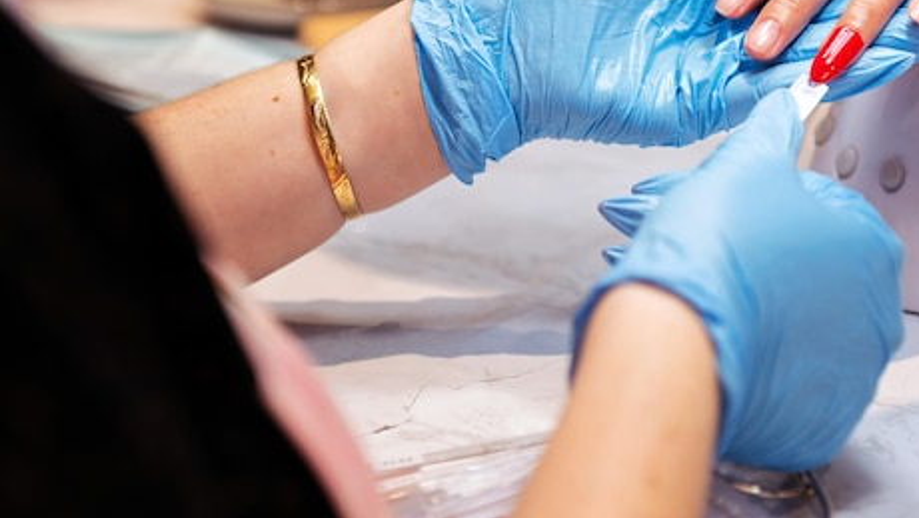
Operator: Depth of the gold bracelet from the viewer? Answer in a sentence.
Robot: Measured from the camera, the gold bracelet is 83.0 centimetres away.
